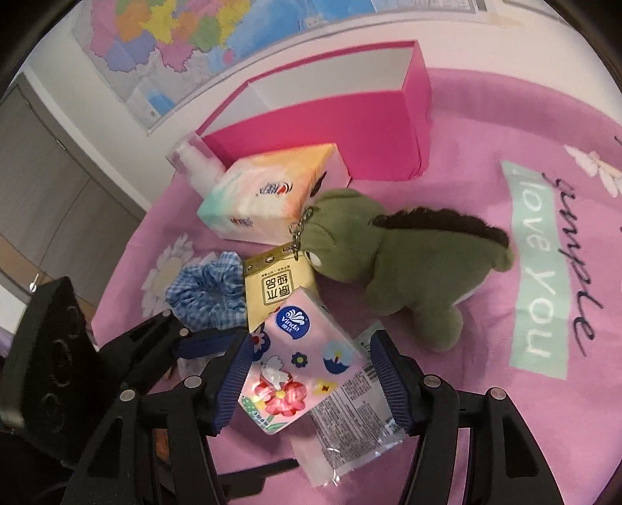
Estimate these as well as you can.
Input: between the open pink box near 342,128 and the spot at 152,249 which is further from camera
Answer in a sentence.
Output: Of the pair the open pink box near 342,128 and the spot at 152,249, the one farther out is the spot at 152,249.
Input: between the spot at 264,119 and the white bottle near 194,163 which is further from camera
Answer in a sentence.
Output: Of the pair the spot at 264,119 and the white bottle near 194,163, the one farther out is the white bottle near 194,163.
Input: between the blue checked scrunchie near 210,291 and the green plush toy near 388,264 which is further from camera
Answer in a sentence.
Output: Of the pair the blue checked scrunchie near 210,291 and the green plush toy near 388,264, the one farther out is the blue checked scrunchie.
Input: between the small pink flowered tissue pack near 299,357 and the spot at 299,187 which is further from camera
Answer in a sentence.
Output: Of the pair the small pink flowered tissue pack near 299,357 and the spot at 299,187, the one farther out is the spot at 299,187.
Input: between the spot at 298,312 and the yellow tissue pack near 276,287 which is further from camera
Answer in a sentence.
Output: Of the pair the spot at 298,312 and the yellow tissue pack near 276,287, the one farther out is the yellow tissue pack near 276,287.
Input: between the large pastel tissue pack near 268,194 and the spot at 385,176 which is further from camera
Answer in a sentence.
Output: Of the pair the large pastel tissue pack near 268,194 and the spot at 385,176, the one farther out is the spot at 385,176.
